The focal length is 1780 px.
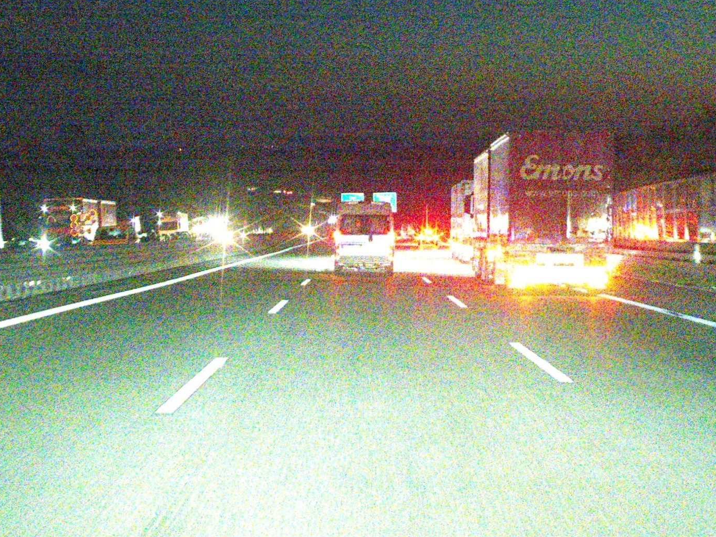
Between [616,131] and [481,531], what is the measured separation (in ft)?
110

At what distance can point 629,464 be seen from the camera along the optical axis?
11899mm

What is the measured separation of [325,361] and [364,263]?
37.7m

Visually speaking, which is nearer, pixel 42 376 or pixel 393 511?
pixel 393 511

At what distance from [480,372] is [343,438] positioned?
254 inches

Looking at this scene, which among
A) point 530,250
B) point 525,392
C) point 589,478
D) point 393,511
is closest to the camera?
point 393,511

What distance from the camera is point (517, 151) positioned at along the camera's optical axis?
4699cm

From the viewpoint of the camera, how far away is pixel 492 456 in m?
12.3

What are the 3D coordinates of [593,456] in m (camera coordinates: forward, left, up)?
(12.32, -1.63, -1.29)

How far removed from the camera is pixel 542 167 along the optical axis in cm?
4204

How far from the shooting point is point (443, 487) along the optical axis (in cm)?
1080

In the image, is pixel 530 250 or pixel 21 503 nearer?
pixel 21 503

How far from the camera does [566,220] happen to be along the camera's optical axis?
42043mm

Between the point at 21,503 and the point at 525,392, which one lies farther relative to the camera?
the point at 525,392

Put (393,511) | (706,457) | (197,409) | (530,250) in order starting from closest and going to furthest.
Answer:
(393,511) → (706,457) → (197,409) → (530,250)

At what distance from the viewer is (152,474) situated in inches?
447

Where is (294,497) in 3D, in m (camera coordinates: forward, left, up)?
(10.33, 0.37, -1.32)

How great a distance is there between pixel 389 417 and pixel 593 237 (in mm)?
27770

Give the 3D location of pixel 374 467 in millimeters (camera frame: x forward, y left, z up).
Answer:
(11791, -106, -1304)

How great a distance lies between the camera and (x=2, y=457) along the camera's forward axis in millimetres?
12016

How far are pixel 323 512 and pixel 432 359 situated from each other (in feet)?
39.0

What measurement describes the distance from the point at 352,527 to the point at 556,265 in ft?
111

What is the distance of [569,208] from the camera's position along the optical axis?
4206 centimetres
